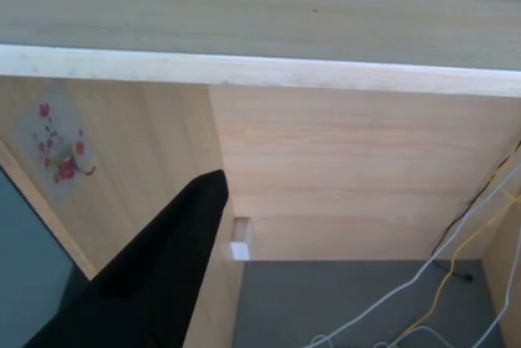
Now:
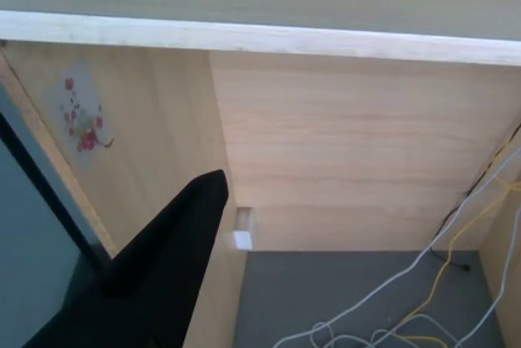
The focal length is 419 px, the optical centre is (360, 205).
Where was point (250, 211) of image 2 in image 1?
[248, 221]
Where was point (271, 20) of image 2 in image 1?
[262, 50]
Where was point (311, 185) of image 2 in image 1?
[310, 195]
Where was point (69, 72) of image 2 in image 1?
[44, 96]
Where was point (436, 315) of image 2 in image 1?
[438, 327]
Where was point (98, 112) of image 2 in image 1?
[78, 137]
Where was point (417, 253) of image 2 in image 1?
[420, 263]
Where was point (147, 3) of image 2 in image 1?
[123, 30]
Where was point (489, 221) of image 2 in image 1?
[492, 230]
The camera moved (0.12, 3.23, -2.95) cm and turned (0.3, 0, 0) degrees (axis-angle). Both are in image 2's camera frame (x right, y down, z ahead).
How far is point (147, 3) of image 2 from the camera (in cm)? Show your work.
In image 1: (123, 30)
Lens distortion: small
With the camera's turn undone = (123, 30) rotated by (-0.3, 0, 0) degrees = (124, 33)
Shift in y = 33 - 3 = 30 px
Pixels from centre = 33 - 205 = -172 px
Depth = (focal length * move down - pixels from centre * move ahead) / shift = (419 * 3.23 - (-172) * (-2.95)) / 30 = (1353.37 - 507.4) / 30 = 845.97 / 30 = 28.2 cm
